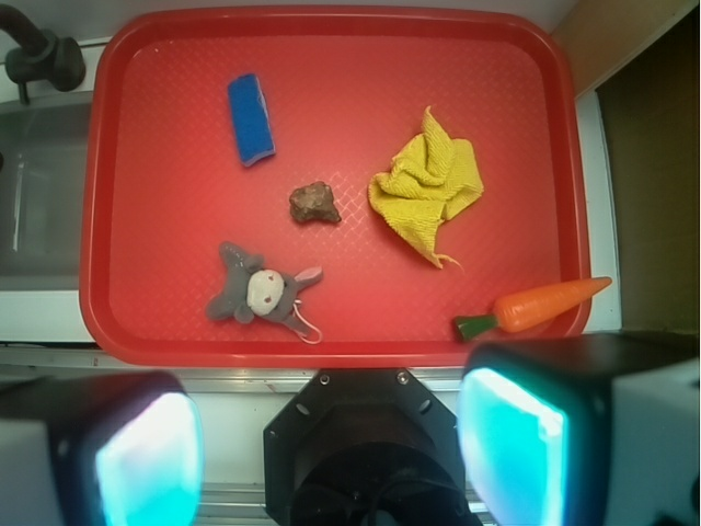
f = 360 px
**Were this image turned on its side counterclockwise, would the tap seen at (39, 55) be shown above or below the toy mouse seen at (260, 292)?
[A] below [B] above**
[A]

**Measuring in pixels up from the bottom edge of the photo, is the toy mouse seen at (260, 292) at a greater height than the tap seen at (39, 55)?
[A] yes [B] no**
[B]

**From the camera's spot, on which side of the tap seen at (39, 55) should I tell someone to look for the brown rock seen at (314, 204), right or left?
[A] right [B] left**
[A]

